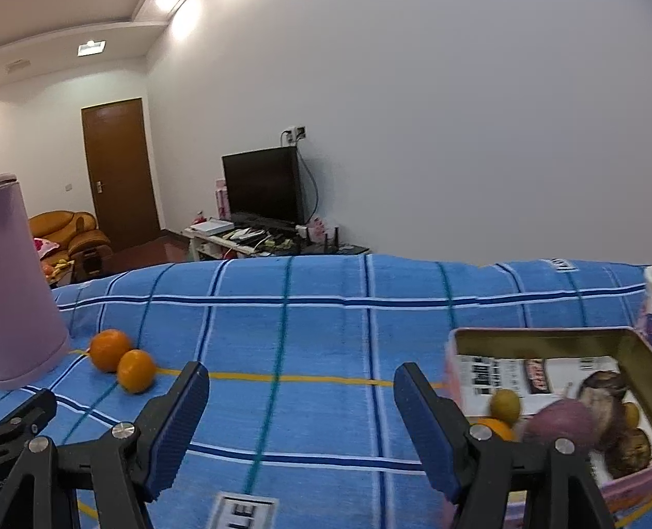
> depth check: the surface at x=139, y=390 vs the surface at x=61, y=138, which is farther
surface at x=61, y=138
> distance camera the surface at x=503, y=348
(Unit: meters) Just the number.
0.226
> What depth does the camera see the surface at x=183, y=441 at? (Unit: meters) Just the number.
0.079
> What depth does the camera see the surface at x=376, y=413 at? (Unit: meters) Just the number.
0.208
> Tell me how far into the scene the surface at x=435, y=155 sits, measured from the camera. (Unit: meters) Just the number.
1.223
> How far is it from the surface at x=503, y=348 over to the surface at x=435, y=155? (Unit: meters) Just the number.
1.170
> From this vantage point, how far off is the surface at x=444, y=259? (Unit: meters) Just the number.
1.338
